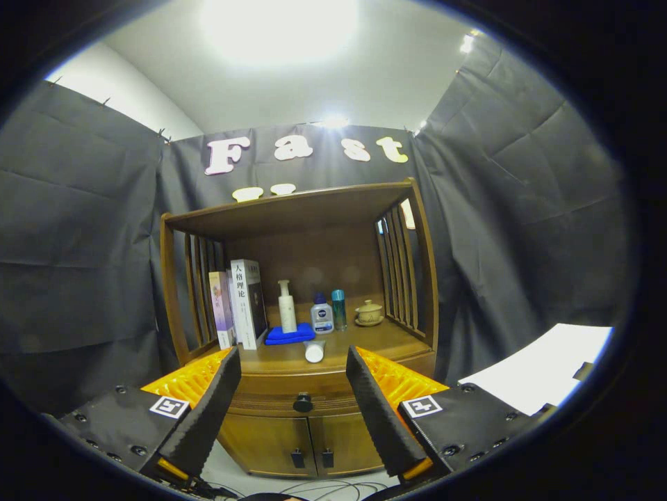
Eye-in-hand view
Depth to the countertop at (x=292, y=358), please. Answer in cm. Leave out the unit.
44.3
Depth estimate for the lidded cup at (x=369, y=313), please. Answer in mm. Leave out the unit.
644
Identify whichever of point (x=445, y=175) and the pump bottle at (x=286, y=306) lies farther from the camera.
point (x=445, y=175)
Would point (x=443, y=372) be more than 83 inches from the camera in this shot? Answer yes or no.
No
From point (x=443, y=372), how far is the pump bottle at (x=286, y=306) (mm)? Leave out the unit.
1064
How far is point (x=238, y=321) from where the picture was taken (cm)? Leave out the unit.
53.6
